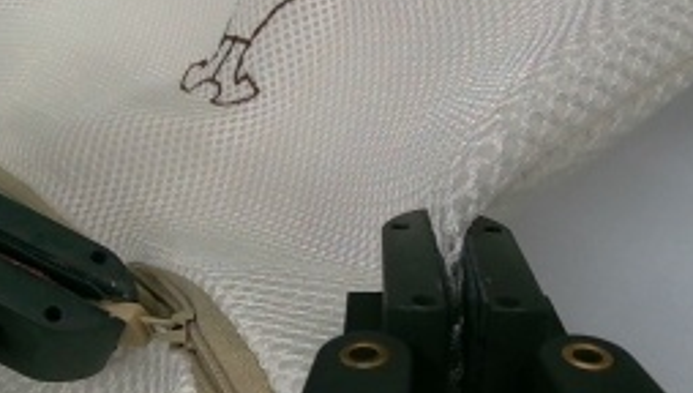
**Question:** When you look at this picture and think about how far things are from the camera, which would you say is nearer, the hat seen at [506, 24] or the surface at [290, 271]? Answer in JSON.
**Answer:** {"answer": null}

**Question:** What distance is the small dark drawing seen at [249, 28] from the camera at (m)? Answer in JSON.
**Answer:** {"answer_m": 0.248}

